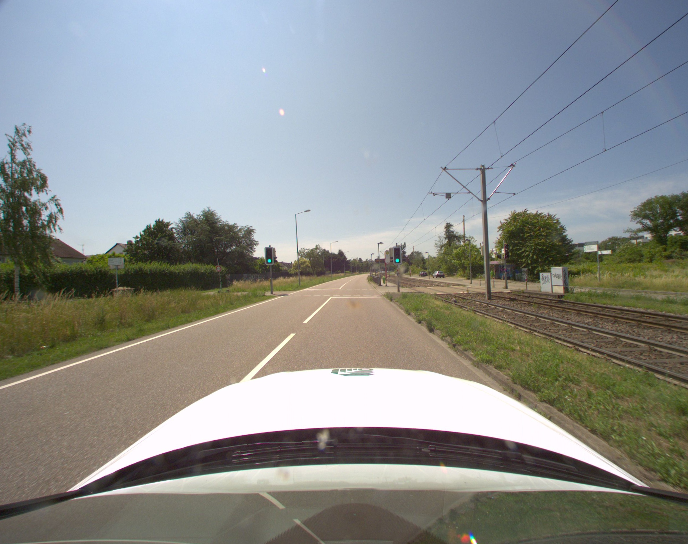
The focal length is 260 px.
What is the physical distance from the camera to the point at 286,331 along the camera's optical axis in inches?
265

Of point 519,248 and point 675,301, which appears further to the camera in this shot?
point 519,248

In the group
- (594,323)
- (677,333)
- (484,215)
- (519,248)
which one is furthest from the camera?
(519,248)

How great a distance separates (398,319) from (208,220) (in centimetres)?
4041

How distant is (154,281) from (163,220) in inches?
679

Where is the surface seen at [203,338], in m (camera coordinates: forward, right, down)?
(6.37, -3.59, 1.65)

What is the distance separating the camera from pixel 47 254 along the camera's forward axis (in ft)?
55.0

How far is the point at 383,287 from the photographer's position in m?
25.1

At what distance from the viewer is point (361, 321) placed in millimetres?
7977

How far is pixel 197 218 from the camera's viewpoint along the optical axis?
40.6 metres

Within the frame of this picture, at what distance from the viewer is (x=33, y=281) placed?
20970mm

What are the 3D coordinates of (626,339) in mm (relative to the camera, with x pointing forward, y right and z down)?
(5914, 6371, 1568)

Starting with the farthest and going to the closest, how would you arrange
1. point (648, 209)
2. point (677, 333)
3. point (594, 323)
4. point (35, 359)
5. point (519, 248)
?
1. point (648, 209)
2. point (519, 248)
3. point (594, 323)
4. point (677, 333)
5. point (35, 359)

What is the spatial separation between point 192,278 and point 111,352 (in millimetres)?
27122

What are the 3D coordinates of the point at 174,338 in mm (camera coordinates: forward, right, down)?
(6377, -4312, 1661)

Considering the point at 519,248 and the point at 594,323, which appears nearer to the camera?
the point at 594,323

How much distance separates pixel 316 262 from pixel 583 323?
7278 centimetres

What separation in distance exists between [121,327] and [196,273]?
82.8 feet

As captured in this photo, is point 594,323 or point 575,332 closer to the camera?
point 575,332

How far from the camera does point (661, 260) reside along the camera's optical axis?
125 ft

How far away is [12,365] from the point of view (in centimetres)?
458

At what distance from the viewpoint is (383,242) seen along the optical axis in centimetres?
2718

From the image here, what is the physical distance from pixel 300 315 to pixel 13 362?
20.9 ft
